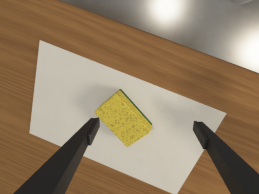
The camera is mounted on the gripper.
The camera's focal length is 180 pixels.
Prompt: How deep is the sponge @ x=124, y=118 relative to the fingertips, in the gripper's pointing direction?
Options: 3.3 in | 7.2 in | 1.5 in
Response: 7.2 in

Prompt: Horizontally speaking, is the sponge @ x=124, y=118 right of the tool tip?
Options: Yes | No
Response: No

